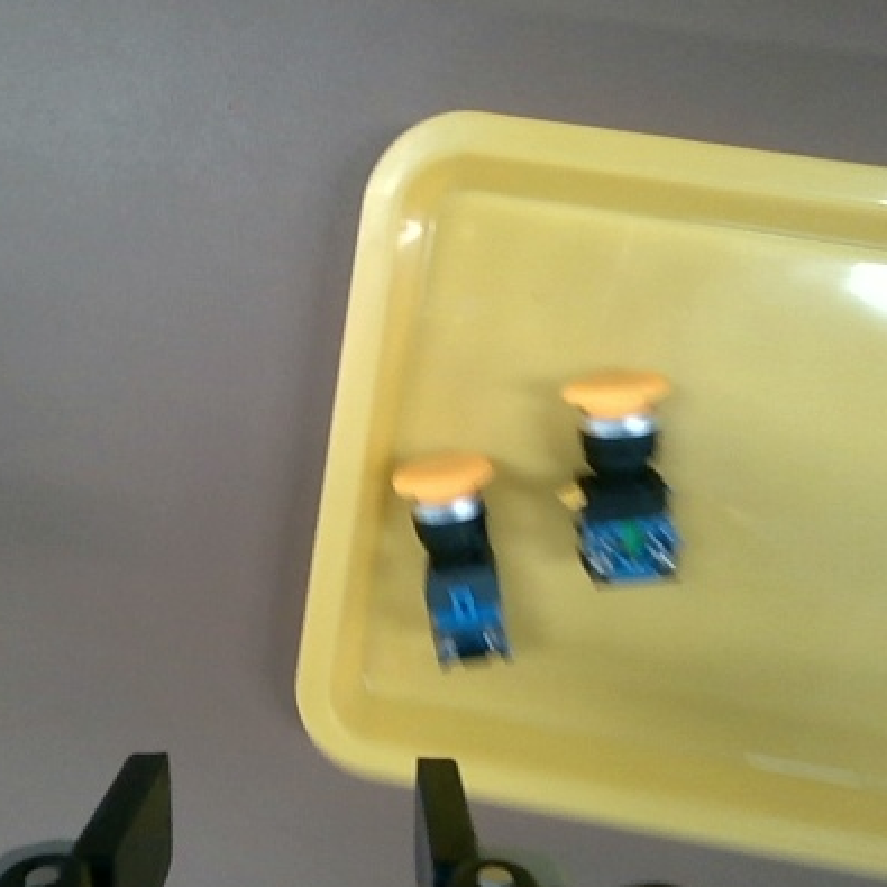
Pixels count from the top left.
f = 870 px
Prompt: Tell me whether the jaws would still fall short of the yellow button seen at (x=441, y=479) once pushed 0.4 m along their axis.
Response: No.

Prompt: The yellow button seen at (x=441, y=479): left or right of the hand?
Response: Right, judging by the image.

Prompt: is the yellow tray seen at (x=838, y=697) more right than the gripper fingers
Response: Yes.

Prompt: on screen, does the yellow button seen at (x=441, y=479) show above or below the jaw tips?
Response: In the photo, the yellow button seen at (x=441, y=479) is above the jaw tips.

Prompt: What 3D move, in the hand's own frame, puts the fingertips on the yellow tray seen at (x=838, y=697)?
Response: Using the gripper's own axes, the move from the fingertips to the yellow tray seen at (x=838, y=697) is 0.218 m right, 0.052 m down and 0.195 m forward.

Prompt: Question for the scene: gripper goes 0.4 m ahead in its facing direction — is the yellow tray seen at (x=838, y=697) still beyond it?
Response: No.

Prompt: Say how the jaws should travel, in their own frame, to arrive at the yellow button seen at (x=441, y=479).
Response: Move 0.046 m right, 0.043 m up and 0.179 m forward.

